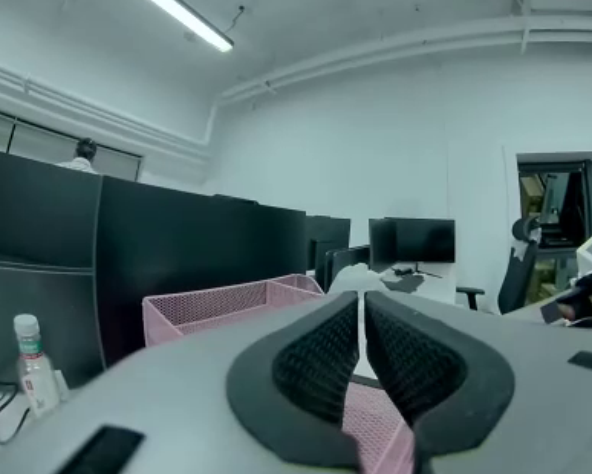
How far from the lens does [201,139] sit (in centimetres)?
330.5

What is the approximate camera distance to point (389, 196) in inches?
78.39

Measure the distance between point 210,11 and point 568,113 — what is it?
151.65 inches

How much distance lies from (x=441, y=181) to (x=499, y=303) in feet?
3.606

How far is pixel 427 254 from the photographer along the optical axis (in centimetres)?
164.5

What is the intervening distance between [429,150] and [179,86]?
10.994 ft

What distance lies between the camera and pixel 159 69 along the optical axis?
247.7cm

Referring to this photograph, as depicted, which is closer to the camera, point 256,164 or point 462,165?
point 462,165

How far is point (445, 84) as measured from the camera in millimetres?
1577

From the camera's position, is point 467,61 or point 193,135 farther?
point 193,135

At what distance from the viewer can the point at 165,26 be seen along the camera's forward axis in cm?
200.7

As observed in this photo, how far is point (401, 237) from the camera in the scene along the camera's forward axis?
1.729m

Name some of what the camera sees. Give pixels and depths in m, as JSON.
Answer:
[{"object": "organizer", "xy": [225, 303], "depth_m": 0.391}]

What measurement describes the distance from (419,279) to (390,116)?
158.9 centimetres

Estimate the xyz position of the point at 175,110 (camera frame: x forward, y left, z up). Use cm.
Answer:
(285.2, 176.1, 162.5)

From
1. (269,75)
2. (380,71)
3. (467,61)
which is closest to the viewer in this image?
(467,61)

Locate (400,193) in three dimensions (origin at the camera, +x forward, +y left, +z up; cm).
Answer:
(192.3, -93.6, 37.6)

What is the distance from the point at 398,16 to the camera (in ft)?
5.120
